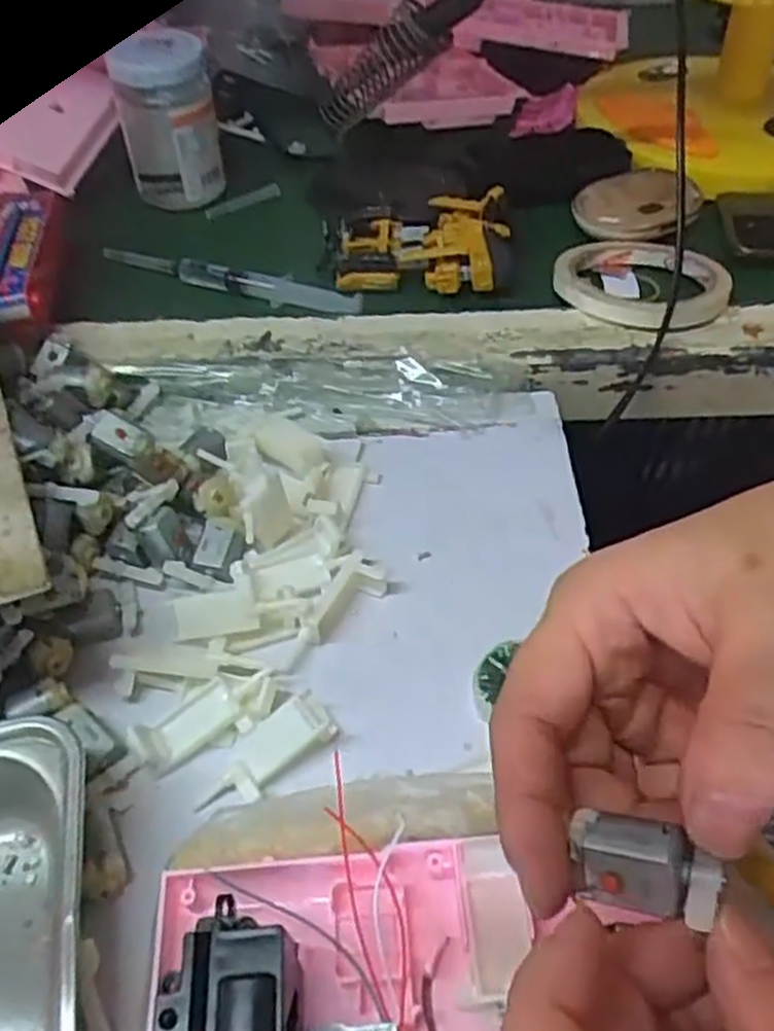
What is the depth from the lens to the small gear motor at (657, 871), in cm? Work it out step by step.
Edge pixels: (568, 840), (725, 884)
True size parallel to the image plane ≈ 3.6 cm
Size in the image = sqrt((725 - 568)^2 + (884 - 840)^2) = 163 px
Focal length ≈ 810 px
Depth = focal length * true size / size in the image = 810 * 3.6 / 163 = 17.9 cm
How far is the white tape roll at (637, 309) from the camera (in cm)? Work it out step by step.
Edge pixels: (553, 272), (730, 297)
True size parallel to the image plane ≈ 10.4 cm
Size in the image = sqrt((730 - 553)^2 + (297 - 272)^2) = 179 px
Depth = focal length * true size / size in the image = 810 * 10.4 / 179 = 47.1 cm
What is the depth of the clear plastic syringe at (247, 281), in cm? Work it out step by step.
Edge pixels: (105, 257), (362, 309)
True size parallel to the image plane ≈ 15.9 cm
Size in the image = sqrt((362 - 105)^2 + (309 - 257)^2) = 262 px
Depth = focal length * true size / size in the image = 810 * 15.9 / 262 = 49.2 cm
